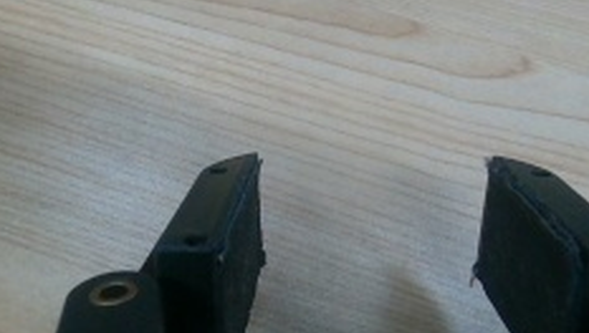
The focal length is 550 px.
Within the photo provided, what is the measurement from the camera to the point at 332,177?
0.425 feet

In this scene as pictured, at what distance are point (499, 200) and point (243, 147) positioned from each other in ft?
0.205

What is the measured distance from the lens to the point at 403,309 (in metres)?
0.115

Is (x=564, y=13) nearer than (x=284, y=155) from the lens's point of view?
No

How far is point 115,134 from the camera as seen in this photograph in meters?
0.129

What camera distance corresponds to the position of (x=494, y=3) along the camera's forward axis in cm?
16.6

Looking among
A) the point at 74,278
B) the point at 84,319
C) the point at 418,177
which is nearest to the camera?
the point at 84,319

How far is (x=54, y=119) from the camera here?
130 millimetres

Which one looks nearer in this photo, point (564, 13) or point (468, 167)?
point (468, 167)

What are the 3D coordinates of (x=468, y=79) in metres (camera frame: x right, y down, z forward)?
(0.048, -0.024, 0.150)

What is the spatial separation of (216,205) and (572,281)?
0.159 feet

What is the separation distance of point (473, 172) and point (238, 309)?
0.078 metres

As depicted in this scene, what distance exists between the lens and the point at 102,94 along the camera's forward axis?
0.135m

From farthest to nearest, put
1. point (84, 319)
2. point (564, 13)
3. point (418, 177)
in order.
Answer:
point (564, 13) > point (418, 177) > point (84, 319)

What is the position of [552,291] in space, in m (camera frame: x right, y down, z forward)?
(0.035, 0.017, 0.073)

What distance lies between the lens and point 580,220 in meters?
0.073

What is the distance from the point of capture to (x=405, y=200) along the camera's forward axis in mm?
129

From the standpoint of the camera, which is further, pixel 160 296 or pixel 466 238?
pixel 466 238

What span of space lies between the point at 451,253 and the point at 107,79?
9.2 cm

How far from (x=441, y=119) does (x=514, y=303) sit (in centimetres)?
6.6

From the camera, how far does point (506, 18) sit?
16.3 centimetres

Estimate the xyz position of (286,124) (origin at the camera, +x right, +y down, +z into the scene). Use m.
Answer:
(-0.002, -0.010, 0.136)
